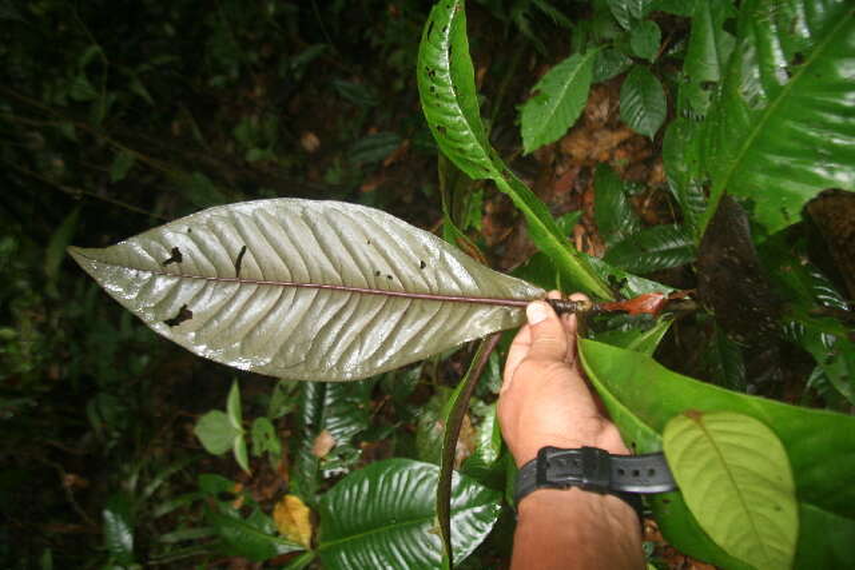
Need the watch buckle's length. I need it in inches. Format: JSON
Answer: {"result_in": 1.6}
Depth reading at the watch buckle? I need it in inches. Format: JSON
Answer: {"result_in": 12.8}
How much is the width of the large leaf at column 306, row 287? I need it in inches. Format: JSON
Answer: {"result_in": 4.4}
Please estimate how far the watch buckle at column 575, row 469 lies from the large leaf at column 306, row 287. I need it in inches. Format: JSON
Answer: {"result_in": 7.7}
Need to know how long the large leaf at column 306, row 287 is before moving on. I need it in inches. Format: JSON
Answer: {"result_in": 12.0}
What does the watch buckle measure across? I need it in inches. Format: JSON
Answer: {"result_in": 0.8}
